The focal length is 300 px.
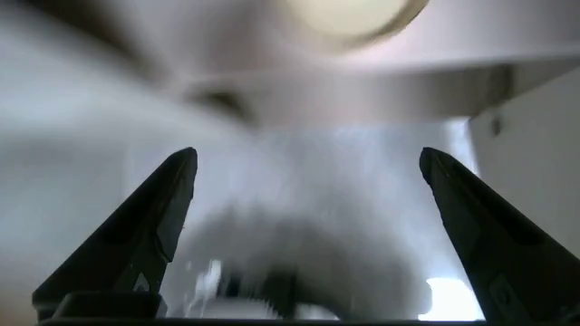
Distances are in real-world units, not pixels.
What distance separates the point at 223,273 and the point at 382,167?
0.446 metres

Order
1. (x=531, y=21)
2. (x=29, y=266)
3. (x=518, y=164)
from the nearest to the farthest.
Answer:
(x=531, y=21)
(x=518, y=164)
(x=29, y=266)

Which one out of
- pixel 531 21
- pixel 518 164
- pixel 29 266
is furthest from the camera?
pixel 29 266

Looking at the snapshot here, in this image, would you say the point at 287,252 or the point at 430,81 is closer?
the point at 430,81

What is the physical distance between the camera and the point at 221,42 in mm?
290

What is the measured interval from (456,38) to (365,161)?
400 millimetres

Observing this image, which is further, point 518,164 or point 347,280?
point 347,280

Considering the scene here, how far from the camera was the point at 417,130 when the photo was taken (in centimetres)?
60.5

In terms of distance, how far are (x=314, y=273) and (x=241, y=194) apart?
0.242 meters

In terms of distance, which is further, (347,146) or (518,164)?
(347,146)

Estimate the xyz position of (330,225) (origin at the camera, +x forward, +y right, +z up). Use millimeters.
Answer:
(647, 89, -141)

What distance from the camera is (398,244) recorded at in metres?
0.609

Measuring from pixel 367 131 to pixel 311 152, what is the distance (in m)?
0.128

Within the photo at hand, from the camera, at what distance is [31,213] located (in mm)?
564

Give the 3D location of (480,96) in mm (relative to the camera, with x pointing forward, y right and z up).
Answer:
(438, 282, 96)

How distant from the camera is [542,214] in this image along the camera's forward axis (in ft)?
1.088

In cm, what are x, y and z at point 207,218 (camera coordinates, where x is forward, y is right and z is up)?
(72.5, -19.8, -14.0)

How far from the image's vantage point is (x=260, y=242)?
68.9 cm

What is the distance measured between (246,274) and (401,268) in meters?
0.347

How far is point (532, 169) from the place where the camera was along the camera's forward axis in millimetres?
331

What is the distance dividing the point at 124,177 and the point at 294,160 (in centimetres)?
45.8

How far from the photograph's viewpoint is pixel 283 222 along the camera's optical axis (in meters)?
0.675

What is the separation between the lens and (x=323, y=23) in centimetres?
27.0
